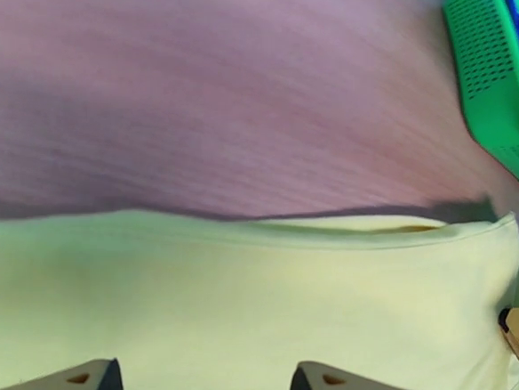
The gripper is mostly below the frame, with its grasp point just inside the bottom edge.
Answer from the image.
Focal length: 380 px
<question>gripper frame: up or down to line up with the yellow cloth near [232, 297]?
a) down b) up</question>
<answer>a</answer>
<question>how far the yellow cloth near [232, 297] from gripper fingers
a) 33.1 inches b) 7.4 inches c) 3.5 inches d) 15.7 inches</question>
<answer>c</answer>
